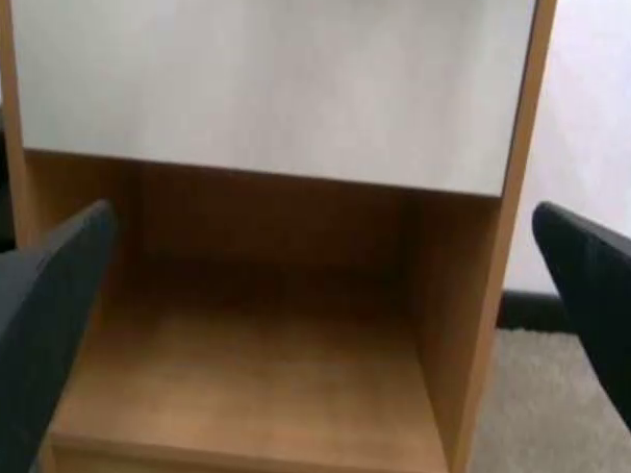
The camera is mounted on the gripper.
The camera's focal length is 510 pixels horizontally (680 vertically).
Tell me how far into the scene pixel (288, 205) sits, measured from the camera. Answer in a sentence.
Measured from the camera, pixel (288, 205) is 703 millimeters away.
Work out how far pixel (30, 215) is from the camera's viewpoint. Answer in a sentence.
Pixel (30, 215) appears at a camera distance of 382 millimeters.
Which is nearer to us in this shot, pixel (516, 127) or pixel (316, 200)? Answer in a sentence.
From the camera's viewpoint, the closer of pixel (516, 127) and pixel (316, 200) is pixel (516, 127).
Depth to pixel (364, 455), please. Answer in a sentence.
From where the picture was taken, pixel (364, 455) is about 480 millimeters away.
